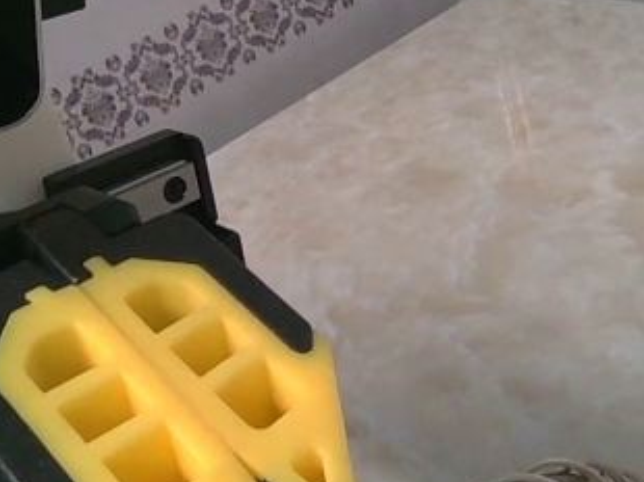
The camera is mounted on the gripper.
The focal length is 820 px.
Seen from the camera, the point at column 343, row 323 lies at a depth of 19.1 inches.
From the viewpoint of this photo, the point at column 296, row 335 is 5.1 inches away.
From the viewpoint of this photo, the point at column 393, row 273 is 20.1 inches away.
